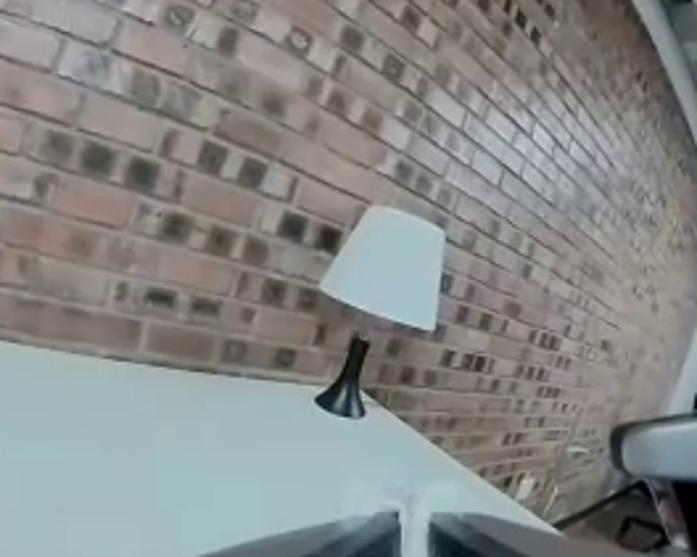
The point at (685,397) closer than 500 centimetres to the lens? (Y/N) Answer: Y.
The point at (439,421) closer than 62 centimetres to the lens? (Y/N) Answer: N.
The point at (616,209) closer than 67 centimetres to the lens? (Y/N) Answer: N.
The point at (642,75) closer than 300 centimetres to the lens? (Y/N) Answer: Y.
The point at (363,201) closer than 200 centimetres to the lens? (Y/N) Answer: Y.
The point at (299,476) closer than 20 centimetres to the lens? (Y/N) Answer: N.
